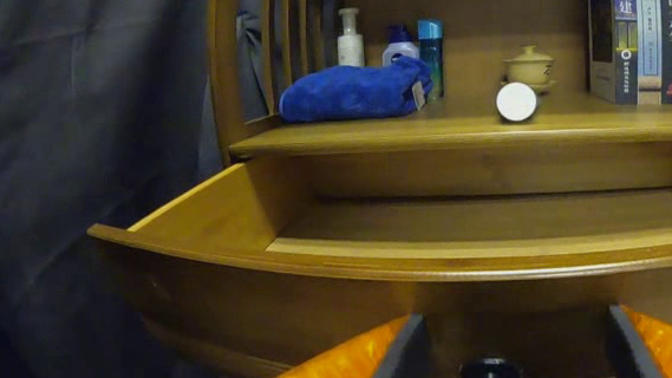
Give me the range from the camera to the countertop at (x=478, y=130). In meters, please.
Somewhere near 0.323 metres.

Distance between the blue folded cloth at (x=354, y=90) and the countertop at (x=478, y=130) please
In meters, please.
My estimate is 0.186 metres.

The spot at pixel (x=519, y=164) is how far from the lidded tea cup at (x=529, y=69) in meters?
Close to 0.192 metres.

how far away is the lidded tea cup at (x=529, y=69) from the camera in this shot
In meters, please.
Roughly 0.494 metres from the viewpoint.

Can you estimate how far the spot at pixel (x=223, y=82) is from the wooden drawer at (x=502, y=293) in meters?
~0.374 metres

